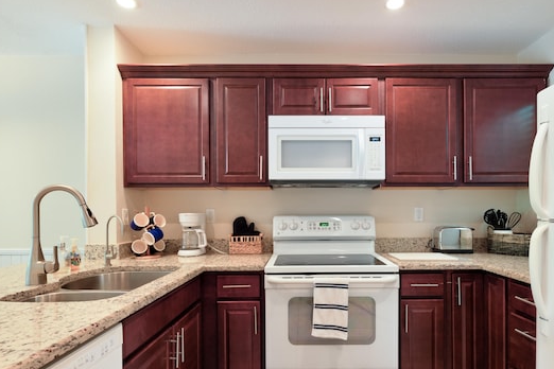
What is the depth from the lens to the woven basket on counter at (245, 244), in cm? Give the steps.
Opposite edges: (228, 245), (262, 244)
Real size parallel to the image plane: about 26.1 cm
Size in pixels = sqrt((262 - 228)^2 + (245 - 244)^2) = 34 px
Focal length: about 320 px
Depth = focal length * real size / size in pixels = 320 * 26.1 / 34 = 245.6 cm
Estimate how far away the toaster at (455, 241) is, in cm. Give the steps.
Opposite edges: (432, 238), (473, 240)
Real size parallel to the image plane: about 30.5 cm
Size in pixels = sqrt((473 - 432)^2 + (240 - 238)^2) = 41 px
Depth = focal length * real size / size in pixels = 320 * 30.5 / 41 = 238.0 cm
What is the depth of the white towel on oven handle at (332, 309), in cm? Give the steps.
Opposite edges: (332, 279), (329, 339)
Real size parallel to the image plane: about 34.4 cm
Size in pixels = sqrt((332 - 329)^2 + (339 - 279)^2) = 60 px
Depth = focal length * real size / size in pixels = 320 * 34.4 / 60 = 183.5 cm
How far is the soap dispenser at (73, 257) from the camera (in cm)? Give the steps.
Opposite edges: (72, 238), (75, 272)
Real size parallel to the image plane: about 18.1 cm
Size in pixels = sqrt((75 - 72)^2 + (272 - 238)^2) = 34 px
Depth = focal length * real size / size in pixels = 320 * 18.1 / 34 = 170.4 cm
